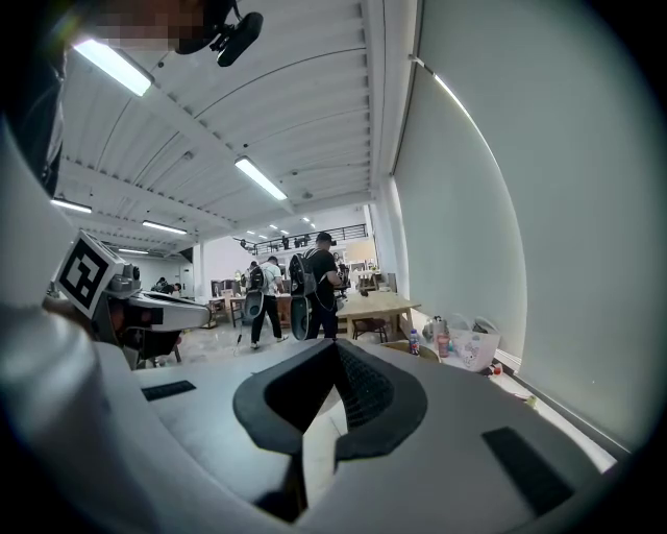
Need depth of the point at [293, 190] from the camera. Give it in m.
3.05
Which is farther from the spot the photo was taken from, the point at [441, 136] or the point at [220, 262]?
point at [220, 262]
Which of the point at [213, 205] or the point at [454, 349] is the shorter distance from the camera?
point at [454, 349]
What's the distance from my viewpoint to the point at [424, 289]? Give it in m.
1.68
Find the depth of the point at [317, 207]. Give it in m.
3.63
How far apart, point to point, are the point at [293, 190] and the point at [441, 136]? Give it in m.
2.81
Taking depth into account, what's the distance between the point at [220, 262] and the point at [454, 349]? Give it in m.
5.93
